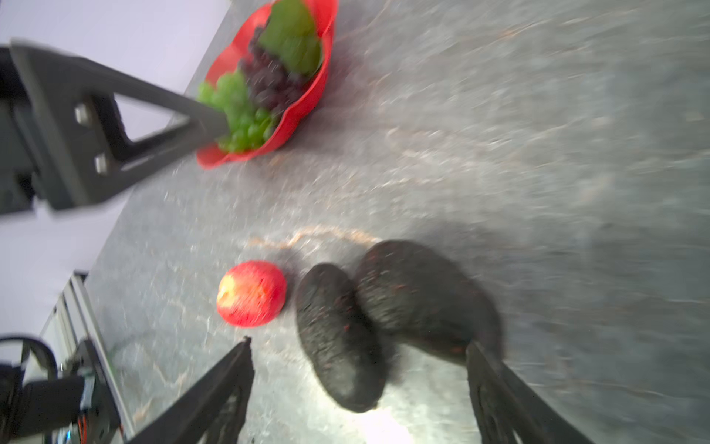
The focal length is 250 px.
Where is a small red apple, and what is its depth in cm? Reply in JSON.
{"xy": [252, 285], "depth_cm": 21.0}
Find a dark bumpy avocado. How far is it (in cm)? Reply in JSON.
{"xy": [338, 338], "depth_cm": 15.5}
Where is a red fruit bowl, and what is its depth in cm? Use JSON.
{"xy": [321, 16], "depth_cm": 30.2}
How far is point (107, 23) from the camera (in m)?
0.498
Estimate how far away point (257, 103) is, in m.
0.303
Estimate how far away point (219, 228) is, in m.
0.335
